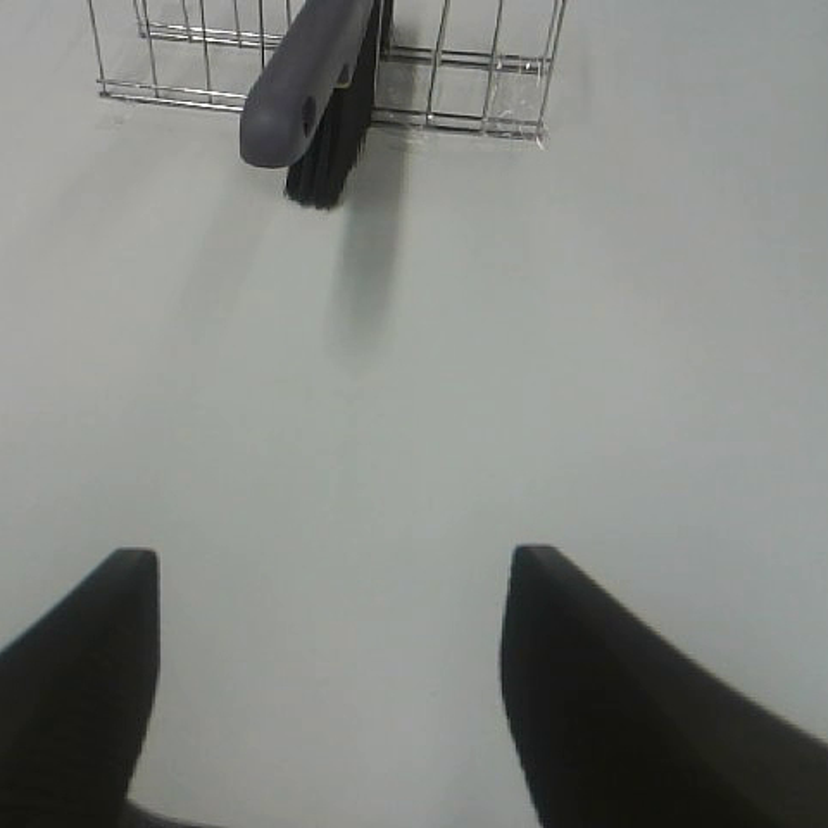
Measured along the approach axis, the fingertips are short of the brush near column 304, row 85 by 283 millimetres.
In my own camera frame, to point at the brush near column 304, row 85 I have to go up.
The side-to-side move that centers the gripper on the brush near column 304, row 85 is 5 millimetres left.
